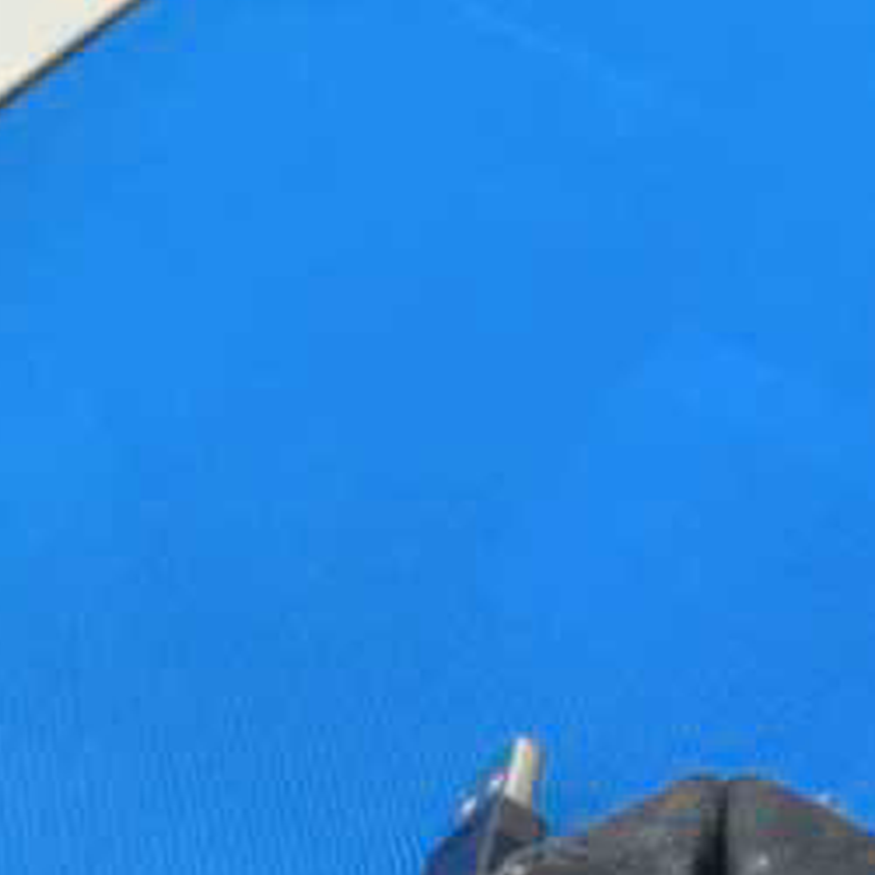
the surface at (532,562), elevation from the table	0.0 cm
